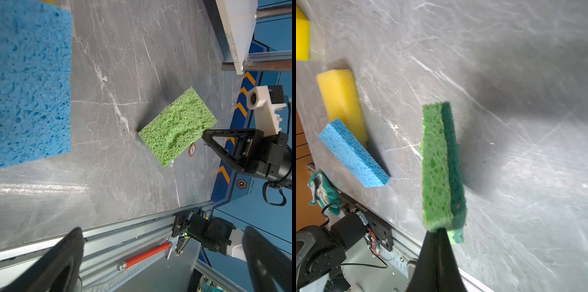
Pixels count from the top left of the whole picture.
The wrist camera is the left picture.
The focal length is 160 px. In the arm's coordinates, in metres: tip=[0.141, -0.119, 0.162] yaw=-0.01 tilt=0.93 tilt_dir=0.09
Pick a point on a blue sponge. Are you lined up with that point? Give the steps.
Blue sponge: at (2, 83)
Where the gripper would land if lowered vertically: (47, 159)
Offset right in the image ≈ -0.024 m
Offset up in the image ≈ 0.076 m
Image right, in the arm's axes = (cos(yaw), sin(yaw)) = (cos(-0.01), sin(-0.01)) = (1.000, -0.010)
Image up, in the arm's axes = (-sin(yaw), cos(yaw)) = (0.010, 1.000)
Move = offset right · image right + offset up · image up = -0.024 · (1.000, -0.010) + 0.076 · (0.010, 1.000) = (-0.023, 0.076) m
Goal = tip + move = (0.141, -0.119) + (-0.023, 0.076) = (0.118, -0.043) m
Distance to move = √((-0.023)² + 0.076²) = 0.079 m
Lined up (within 0.02 m)? 0.079 ≥ 0.02, so no
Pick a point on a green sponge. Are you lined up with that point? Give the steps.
Green sponge: at (177, 126)
Where the gripper would land if lowered vertically: (47, 159)
Offset right in the image ≈ 0.173 m
Offset up in the image ≈ 0.004 m
Image right, in the arm's axes = (cos(yaw), sin(yaw)) = (cos(-0.01), sin(-0.01)) = (1.000, -0.010)
Image up, in the arm's axes = (-sin(yaw), cos(yaw)) = (0.010, 1.000)
Move = offset right · image right + offset up · image up = 0.173 · (1.000, -0.010) + 0.004 · (0.010, 1.000) = (0.173, 0.002) m
Goal = tip + move = (0.141, -0.119) + (0.173, 0.002) = (0.314, -0.117) m
Distance to move = √(0.173² + 0.002²) = 0.173 m
Lined up (within 0.02 m)? 0.173 ≥ 0.02, so no
